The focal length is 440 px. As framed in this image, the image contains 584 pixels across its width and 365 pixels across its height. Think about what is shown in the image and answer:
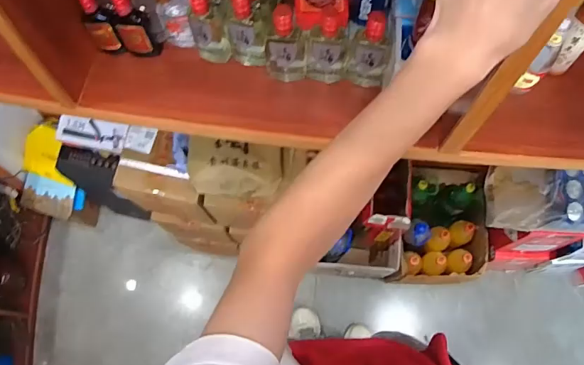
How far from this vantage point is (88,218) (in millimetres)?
1656

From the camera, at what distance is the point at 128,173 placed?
3.260ft

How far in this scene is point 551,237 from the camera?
3.654 feet

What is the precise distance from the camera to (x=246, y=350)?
30.0 centimetres

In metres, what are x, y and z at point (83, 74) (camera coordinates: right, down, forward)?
(-0.386, -0.173, 0.713)

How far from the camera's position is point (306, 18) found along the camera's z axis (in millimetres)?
632

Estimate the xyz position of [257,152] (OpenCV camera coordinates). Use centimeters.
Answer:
(-7.5, -6.4, 95.5)

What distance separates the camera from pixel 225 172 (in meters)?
0.910

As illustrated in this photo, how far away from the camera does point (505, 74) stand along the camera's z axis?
0.436 meters

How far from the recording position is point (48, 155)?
1.433 metres

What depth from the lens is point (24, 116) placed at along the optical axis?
228.7cm

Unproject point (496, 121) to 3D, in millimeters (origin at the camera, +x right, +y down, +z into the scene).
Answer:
(367, -103, 721)
